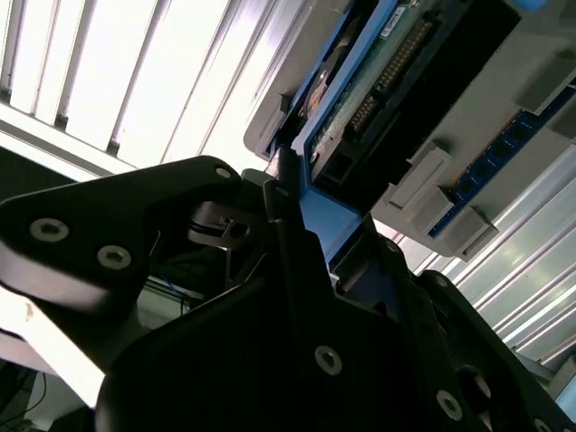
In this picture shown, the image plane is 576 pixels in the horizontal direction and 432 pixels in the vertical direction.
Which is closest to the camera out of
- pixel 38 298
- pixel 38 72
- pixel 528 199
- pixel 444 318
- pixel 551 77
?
pixel 38 298

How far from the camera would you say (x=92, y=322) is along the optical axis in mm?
66

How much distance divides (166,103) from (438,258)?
10.21 inches

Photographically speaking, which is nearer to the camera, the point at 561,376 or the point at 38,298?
the point at 38,298

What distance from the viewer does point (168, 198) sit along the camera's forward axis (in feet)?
0.290

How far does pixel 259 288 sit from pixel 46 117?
0.265 metres

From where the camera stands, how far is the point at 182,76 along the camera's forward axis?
0.245 meters

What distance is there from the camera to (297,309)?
2.81 inches

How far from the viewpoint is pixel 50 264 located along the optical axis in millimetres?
61

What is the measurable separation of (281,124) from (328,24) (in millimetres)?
68

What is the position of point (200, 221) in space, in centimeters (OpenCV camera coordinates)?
(-2.5, 0.2, 10.4)

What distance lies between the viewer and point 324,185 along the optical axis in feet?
0.380

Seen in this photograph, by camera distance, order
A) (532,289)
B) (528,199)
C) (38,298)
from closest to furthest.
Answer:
(38,298), (528,199), (532,289)

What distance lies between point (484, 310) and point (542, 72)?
224mm

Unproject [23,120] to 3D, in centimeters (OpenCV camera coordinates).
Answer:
(-19.7, -7.1, 26.3)

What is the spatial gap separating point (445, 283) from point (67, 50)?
0.269 metres

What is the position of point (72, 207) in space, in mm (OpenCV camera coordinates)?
(-45, -2, 73)

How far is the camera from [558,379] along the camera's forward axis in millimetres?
370

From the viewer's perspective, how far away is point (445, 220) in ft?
0.871

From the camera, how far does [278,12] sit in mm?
224

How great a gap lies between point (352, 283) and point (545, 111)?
0.195 m

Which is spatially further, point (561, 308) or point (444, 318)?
point (561, 308)

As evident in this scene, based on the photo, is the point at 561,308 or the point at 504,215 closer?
the point at 504,215
